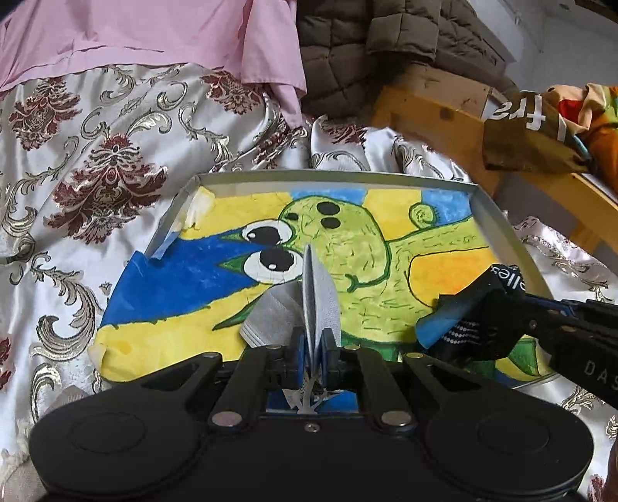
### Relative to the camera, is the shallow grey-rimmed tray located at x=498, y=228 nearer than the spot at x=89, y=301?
no

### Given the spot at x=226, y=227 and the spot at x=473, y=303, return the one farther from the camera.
spot at x=226, y=227

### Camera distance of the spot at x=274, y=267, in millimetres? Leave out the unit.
256

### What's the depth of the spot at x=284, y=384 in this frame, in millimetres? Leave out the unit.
99

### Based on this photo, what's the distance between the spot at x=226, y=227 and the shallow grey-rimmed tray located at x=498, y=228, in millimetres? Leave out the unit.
300

